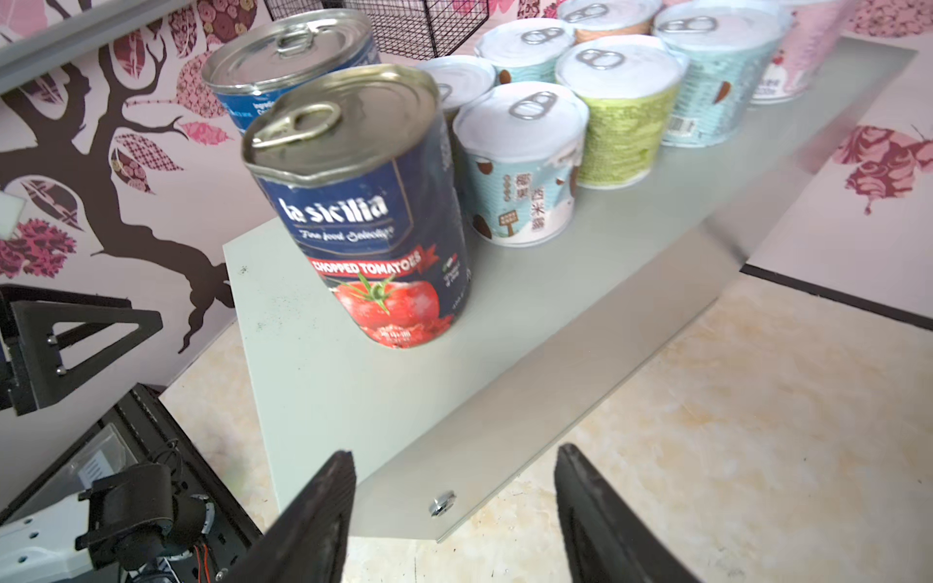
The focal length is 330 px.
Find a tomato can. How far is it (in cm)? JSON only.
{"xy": [348, 146], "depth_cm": 10.4}
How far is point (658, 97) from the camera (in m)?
0.18
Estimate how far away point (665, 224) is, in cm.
20.2
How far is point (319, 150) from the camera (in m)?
0.10
